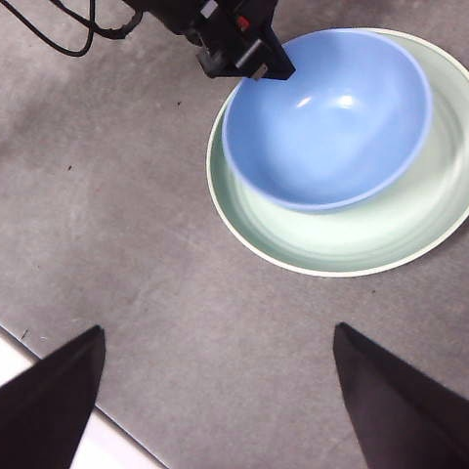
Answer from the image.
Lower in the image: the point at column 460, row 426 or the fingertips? the point at column 460, row 426
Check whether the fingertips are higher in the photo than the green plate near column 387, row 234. no
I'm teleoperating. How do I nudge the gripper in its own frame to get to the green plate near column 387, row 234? 119 mm right, then 42 mm down, then 186 mm forward
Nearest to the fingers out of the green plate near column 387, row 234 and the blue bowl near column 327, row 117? the green plate
